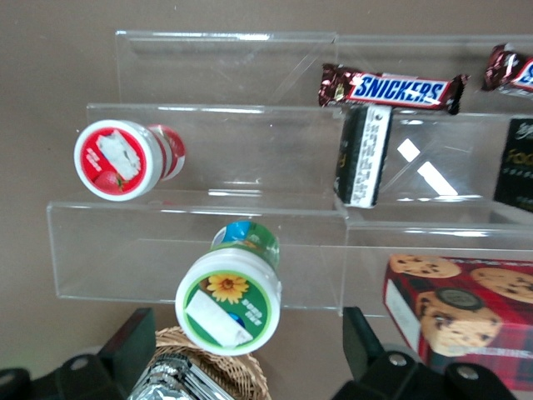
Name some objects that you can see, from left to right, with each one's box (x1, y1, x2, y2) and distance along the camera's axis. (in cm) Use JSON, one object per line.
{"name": "clear acrylic display stand", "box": [48, 104, 533, 315], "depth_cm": 37.9}
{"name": "red white jar", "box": [74, 120, 185, 202], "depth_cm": 21.4}
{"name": "silver foil package", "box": [127, 354, 234, 400], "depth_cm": 34.5}
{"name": "wicker basket", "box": [154, 327, 271, 400], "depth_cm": 42.0}
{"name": "green white jar", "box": [175, 221, 281, 356], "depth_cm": 16.3}
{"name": "brown Snickers bar", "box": [319, 63, 469, 115], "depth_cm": 32.2}
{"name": "black box", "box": [334, 105, 392, 208], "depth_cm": 23.3}
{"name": "red cookie box", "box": [384, 254, 533, 390], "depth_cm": 16.7}
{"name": "brown Snickers bar", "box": [482, 44, 533, 96], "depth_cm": 32.4}
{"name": "black box", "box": [494, 118, 533, 212], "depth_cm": 26.2}

